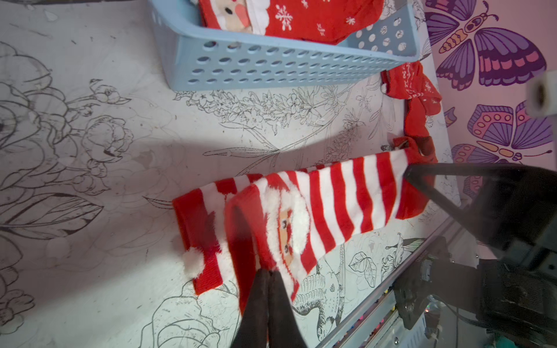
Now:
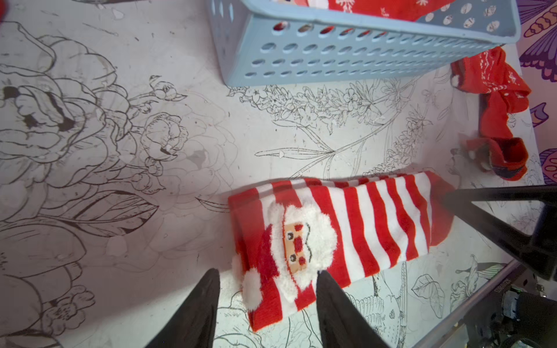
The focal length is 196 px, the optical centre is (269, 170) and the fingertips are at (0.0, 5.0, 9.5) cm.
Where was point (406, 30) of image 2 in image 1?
[321, 51]
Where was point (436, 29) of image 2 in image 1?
[348, 50]
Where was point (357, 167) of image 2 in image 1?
[300, 163]
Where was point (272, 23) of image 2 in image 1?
[202, 41]
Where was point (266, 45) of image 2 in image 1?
[201, 58]
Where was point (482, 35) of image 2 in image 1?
[386, 55]
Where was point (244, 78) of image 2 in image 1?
[187, 84]
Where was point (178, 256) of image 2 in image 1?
[125, 253]
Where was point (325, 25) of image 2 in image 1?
[250, 45]
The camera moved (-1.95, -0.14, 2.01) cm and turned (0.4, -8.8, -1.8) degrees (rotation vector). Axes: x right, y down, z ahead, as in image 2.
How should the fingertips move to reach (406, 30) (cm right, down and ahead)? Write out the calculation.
In image 1: (321, 51)
Lens distortion: small
Corrected for the turn = (321, 51) rotated by (-0.4, 8.8, 1.8) degrees = (359, 48)
Parallax in x = 359 - 406 = -47 px
Pixels from centre = 359 - 269 = 90 px
Depth = (focal length * move right - pixels from centre * move ahead) / parallax = (196 * (-1.95) - 90 * 2.01) / (-47) = (-382.2 - 180.9) / (-47) = -563.1 / (-47) = 12.0 cm
Right of the camera: about 8.5 cm
Down from the camera: about -8.1 cm
Offset = (right, down, depth) - fingertips = (8.5, -8.1, 12.0) - (0.0, 5.0, 9.5) = (8.5, -13.1, 2.5) cm
Between the fingers? no
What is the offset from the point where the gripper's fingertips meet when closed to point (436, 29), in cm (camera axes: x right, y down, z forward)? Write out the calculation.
In image 1: (348, 50)
Lens distortion: small
Corrected for the turn = (348, 50) rotated by (-0.4, 8.8, 1.8) degrees = (389, 46)
Parallax in x = 389 - 436 = -47 px
Pixels from centre = 389 - 269 = 120 px
Depth = (focal length * move right - pixels from centre * move ahead) / parallax = (196 * (-1.95) - 120 * 2.01) / (-47) = (-382.2 - 241.2) / (-47) = -623.4 / (-47) = 13.3 cm
Right of the camera: about 11.4 cm
Down from the camera: about -9.0 cm
Offset = (right, down, depth) - fingertips = (11.4, -9.0, 13.3) - (0.0, 5.0, 9.5) = (11.4, -14.0, 3.8) cm
Between the fingers? no
